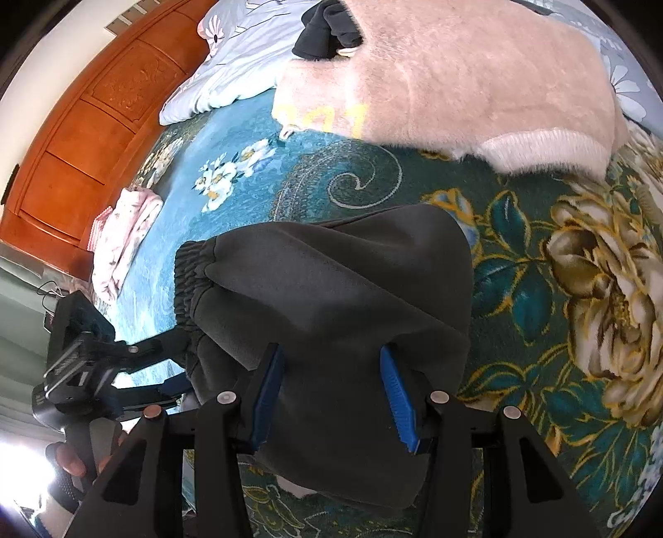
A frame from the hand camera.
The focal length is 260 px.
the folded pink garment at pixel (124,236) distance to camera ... 45.3 cm
